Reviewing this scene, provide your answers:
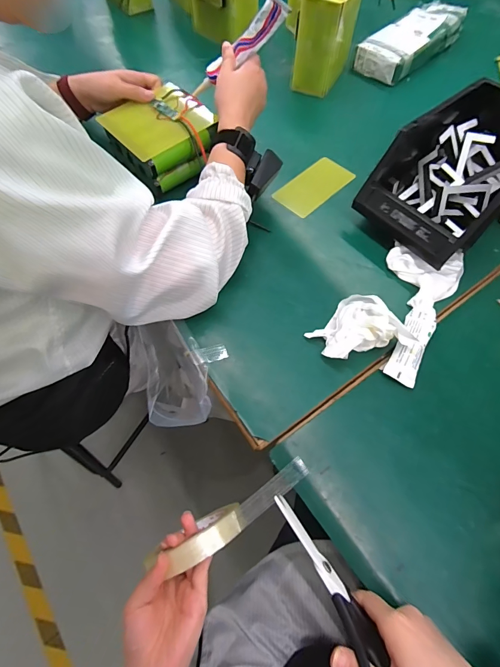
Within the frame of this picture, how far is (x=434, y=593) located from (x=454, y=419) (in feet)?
0.573

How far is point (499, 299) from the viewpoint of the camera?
465 millimetres

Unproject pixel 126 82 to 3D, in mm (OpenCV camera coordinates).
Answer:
(-187, -380, 517)

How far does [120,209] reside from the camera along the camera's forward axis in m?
0.302

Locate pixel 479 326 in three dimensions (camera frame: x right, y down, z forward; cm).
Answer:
(30.1, -1.0, 44.7)

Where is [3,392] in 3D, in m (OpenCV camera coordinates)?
(-0.328, 0.078, 0.453)

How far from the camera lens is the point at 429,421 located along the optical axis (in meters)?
0.392

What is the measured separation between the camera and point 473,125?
20.45 inches

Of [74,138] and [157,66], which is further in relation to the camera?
[157,66]

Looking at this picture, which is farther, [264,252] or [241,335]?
[264,252]

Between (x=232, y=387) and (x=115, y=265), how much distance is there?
7.45 inches

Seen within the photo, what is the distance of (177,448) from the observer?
1071mm

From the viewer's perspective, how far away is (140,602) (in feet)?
1.011

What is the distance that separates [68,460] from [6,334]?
0.750 metres

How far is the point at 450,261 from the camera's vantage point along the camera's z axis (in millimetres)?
483

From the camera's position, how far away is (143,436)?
3.416 feet

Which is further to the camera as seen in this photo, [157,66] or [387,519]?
[157,66]

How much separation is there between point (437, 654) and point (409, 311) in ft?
1.105

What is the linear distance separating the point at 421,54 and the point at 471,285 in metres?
0.545

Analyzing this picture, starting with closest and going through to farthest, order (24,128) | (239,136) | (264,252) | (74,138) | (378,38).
(24,128) < (74,138) < (239,136) < (264,252) < (378,38)

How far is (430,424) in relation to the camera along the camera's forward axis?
15.40 inches

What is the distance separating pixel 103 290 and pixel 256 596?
459mm

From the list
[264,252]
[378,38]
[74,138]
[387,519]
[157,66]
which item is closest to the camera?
[74,138]
